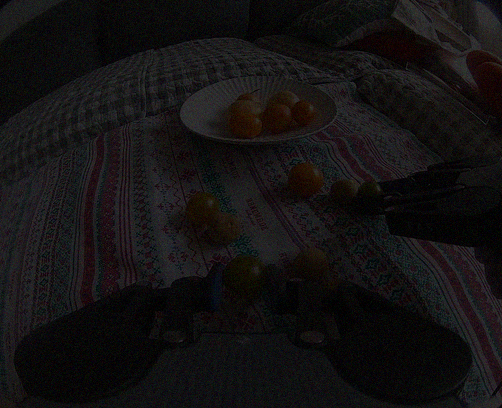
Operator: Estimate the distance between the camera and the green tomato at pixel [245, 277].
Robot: 14.0 cm.
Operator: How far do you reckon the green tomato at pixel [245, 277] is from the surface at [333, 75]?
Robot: 44.7 cm.
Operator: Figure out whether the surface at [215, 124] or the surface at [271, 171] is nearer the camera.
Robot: The surface at [271, 171].
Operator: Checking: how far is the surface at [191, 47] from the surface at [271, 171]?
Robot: 63.3 cm.
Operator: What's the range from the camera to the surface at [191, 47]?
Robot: 59.9 cm.
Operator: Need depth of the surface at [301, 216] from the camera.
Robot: 21.6 cm.
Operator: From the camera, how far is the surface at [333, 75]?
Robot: 39.1 cm.
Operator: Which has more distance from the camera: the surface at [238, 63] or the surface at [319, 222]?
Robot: The surface at [238, 63].
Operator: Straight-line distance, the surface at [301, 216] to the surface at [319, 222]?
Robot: 1.7 cm.
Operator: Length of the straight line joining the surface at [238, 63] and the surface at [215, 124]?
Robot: 19.4 cm.
